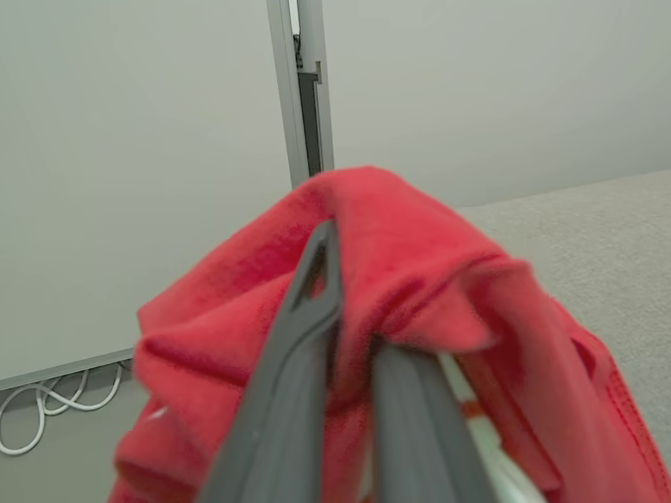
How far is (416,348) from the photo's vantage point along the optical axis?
7.2cm

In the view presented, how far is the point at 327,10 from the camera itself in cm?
68.8

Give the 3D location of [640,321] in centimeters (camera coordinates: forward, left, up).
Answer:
(33.8, -21.3, -5.0)

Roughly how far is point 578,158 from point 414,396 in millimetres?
996

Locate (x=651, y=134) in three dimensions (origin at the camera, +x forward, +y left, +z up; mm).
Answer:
(945, -639, 235)

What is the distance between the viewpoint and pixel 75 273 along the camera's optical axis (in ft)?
2.52

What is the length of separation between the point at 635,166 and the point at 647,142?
0.05m

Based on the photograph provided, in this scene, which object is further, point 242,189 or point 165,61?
point 242,189

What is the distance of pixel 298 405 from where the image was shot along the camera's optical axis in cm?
6.3

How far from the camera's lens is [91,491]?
0.71 metres

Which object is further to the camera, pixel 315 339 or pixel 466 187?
pixel 466 187

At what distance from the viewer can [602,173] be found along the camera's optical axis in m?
0.96

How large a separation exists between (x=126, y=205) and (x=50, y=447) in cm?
39.8

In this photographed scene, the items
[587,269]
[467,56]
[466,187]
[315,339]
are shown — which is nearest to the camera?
[315,339]

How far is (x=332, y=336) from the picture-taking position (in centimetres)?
7.4

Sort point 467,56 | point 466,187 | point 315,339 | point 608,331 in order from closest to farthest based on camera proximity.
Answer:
1. point 315,339
2. point 608,331
3. point 467,56
4. point 466,187

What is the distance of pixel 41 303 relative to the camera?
0.78 meters

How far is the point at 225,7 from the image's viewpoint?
654 mm

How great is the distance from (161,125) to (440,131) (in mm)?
450

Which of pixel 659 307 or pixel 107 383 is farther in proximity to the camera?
pixel 107 383

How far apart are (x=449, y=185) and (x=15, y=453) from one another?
82.9 centimetres

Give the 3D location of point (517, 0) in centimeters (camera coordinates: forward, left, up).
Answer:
(74.8, -29.3, 40.5)

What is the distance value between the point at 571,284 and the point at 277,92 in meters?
0.51
